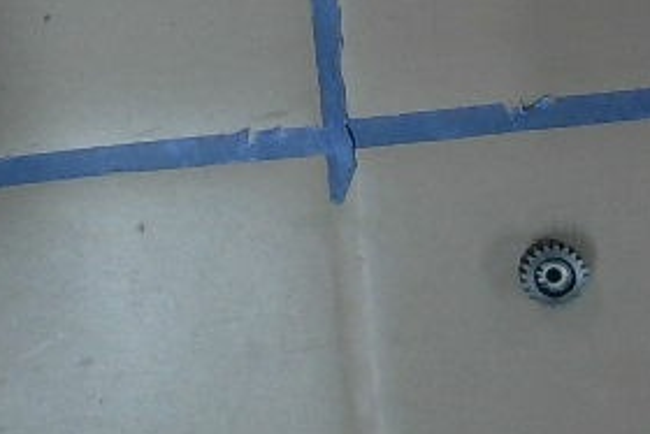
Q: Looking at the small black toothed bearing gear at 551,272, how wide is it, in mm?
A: 22 mm
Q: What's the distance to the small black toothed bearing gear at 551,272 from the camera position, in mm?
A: 356 mm
